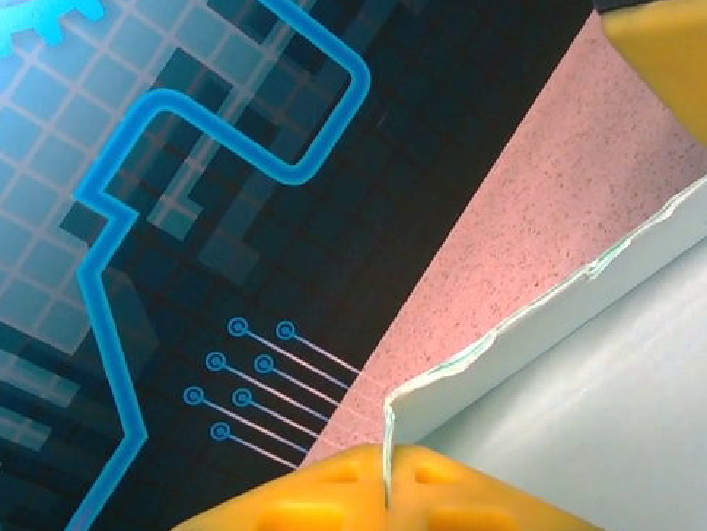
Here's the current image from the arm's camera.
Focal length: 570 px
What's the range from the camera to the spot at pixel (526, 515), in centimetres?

6.7 centimetres.

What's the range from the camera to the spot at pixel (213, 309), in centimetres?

50.8 centimetres.

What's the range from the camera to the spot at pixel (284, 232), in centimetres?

51.3 centimetres.

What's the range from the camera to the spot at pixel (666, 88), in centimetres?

11.5 centimetres.

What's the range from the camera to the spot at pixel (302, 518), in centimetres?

7.1 centimetres.

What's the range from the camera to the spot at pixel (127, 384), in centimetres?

50.1 centimetres.

